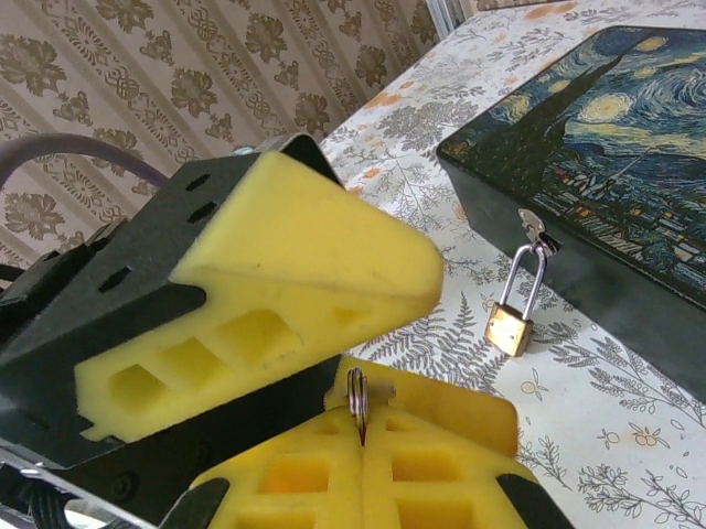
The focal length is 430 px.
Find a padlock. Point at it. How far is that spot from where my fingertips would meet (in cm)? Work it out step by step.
Where the fingertips would meet: at (361, 428), depth: about 9.3 cm
Padlock: at (509, 330), depth: about 28.0 cm
Forward = object depth - fingertip depth = 28.0 - 9.3 = 18.7 cm
Right of the fingertips: about 9.8 cm
Down from the fingertips: about 0.7 cm
Distance = sqrt(forward^2 + right^2 + down^2) = sqrt(18.7^2 + 9.8^2 + 0.7^2) = 21.1 cm
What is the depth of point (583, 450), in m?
0.231
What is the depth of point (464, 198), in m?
0.349
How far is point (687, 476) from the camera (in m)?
0.204
